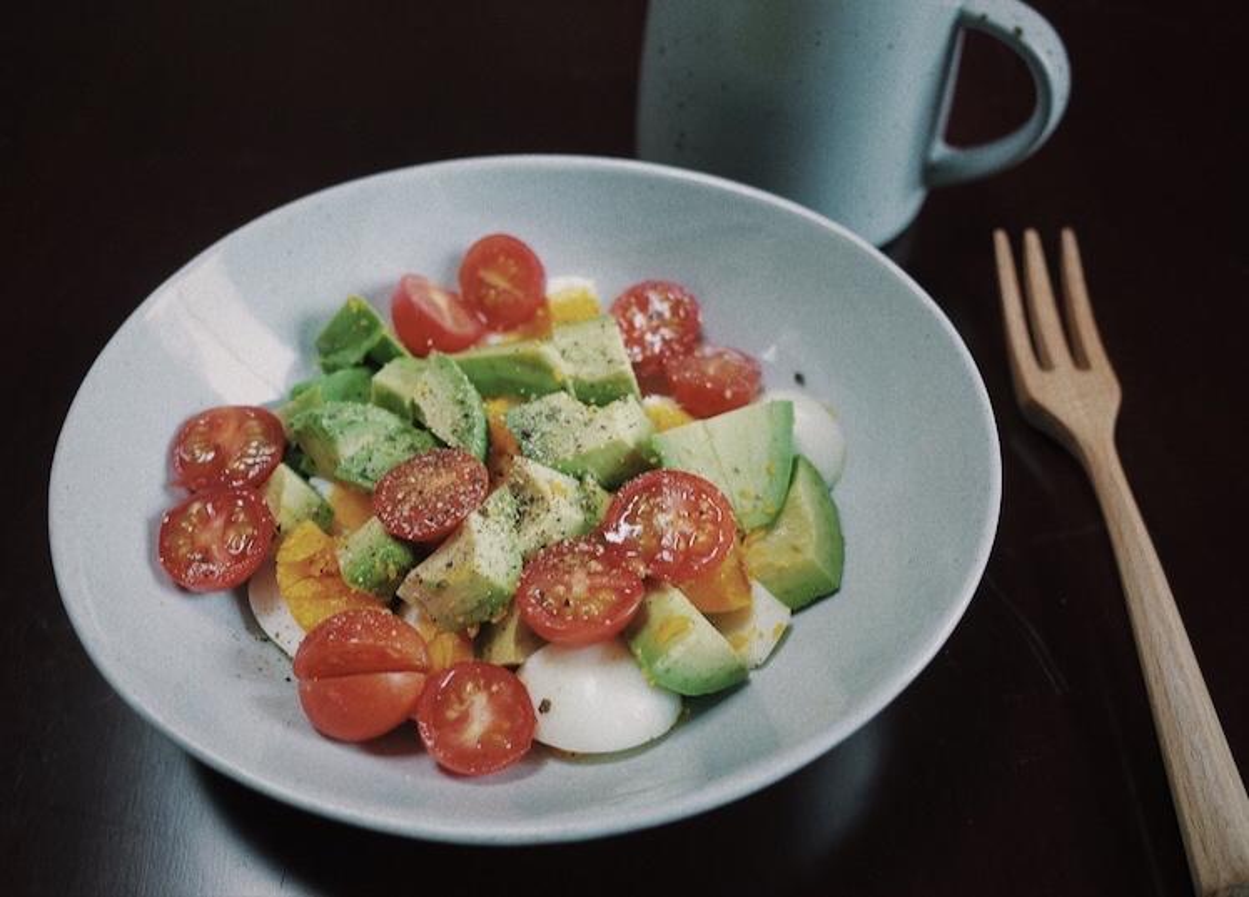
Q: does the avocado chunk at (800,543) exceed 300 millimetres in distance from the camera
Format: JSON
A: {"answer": true}
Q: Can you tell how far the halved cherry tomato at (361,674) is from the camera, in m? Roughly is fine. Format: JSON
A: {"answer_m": 0.38}
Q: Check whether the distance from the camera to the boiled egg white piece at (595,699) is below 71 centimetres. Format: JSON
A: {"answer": true}
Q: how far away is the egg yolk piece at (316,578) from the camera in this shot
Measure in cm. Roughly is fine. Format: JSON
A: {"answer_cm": 41}
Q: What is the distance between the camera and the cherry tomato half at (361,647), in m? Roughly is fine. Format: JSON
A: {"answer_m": 0.38}
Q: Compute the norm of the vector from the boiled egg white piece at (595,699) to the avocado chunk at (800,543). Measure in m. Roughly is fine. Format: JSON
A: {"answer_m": 0.06}
